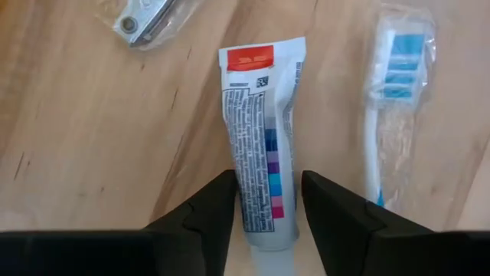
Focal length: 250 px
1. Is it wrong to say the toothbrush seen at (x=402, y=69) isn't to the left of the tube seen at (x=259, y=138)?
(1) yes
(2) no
(2)
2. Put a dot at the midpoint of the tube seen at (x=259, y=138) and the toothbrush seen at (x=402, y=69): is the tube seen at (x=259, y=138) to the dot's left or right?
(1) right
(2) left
(2)
